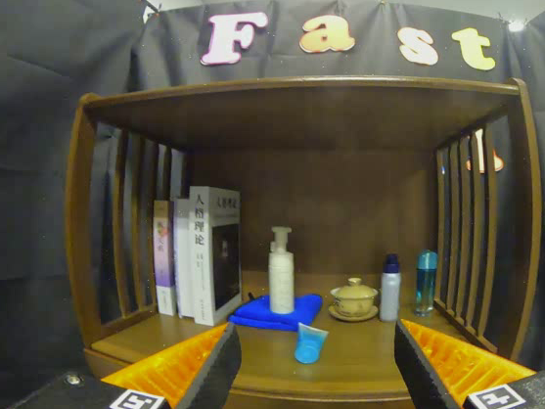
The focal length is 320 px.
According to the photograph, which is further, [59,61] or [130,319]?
[59,61]

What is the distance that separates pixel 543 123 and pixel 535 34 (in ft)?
1.988

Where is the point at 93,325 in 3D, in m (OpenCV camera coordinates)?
(-0.261, 0.197, 0.375)

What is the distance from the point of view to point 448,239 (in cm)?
55.8

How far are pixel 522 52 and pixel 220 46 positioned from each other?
145.7 centimetres

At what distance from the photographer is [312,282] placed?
0.651m

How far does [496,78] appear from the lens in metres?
1.055

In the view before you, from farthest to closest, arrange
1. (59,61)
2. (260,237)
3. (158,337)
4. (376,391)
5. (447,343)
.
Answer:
(59,61), (260,237), (158,337), (376,391), (447,343)

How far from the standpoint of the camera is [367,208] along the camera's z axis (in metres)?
0.632

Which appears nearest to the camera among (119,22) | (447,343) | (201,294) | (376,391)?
(447,343)

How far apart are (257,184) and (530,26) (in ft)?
5.475

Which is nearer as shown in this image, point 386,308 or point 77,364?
point 386,308

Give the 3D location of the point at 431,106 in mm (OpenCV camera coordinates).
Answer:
(195, -141, 347)

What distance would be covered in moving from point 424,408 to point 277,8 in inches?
62.31

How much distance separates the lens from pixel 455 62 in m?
1.086

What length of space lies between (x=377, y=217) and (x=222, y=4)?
1.359 meters

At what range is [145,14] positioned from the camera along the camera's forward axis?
4.059ft

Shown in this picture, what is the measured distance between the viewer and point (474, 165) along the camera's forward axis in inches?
16.03

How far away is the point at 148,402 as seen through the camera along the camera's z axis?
70mm

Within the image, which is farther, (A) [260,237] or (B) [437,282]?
(A) [260,237]

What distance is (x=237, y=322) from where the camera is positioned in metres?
0.521

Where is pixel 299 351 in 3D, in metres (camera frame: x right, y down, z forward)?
(0.031, 0.227, 0.387)

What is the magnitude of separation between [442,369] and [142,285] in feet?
1.712
